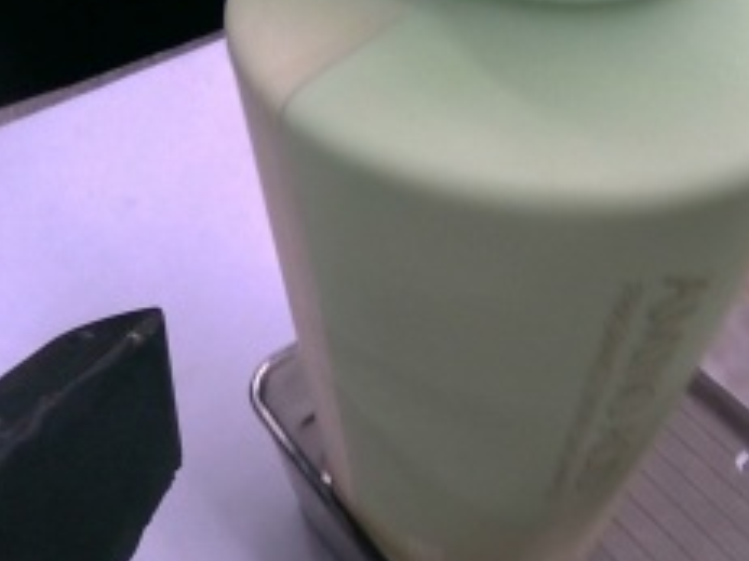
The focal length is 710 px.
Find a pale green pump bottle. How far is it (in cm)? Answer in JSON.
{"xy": [536, 254], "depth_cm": 7.4}
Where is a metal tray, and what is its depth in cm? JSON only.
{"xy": [731, 546], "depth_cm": 23.0}
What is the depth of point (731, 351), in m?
0.259
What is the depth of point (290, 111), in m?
0.076
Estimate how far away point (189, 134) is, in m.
0.348
